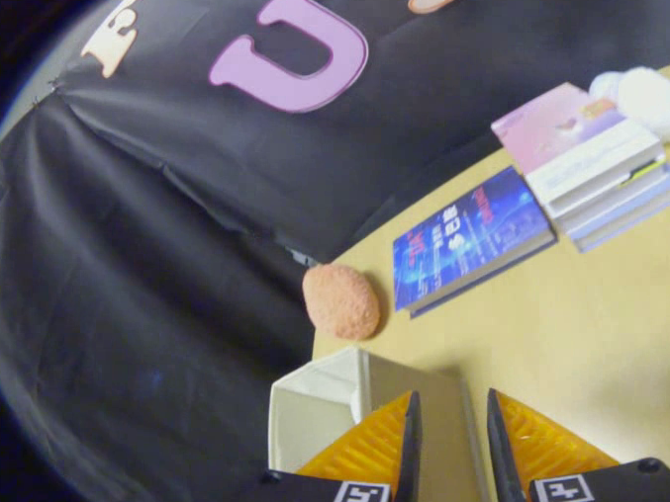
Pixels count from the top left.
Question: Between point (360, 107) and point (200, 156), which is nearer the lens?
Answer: point (360, 107)

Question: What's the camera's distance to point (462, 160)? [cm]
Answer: 69.6

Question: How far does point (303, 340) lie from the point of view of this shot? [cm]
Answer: 82.8

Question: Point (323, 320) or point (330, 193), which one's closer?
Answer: point (323, 320)

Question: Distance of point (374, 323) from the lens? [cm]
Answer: 52.8

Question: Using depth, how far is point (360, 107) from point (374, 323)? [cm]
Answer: 51.3

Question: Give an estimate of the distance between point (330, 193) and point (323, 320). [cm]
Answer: 42.1

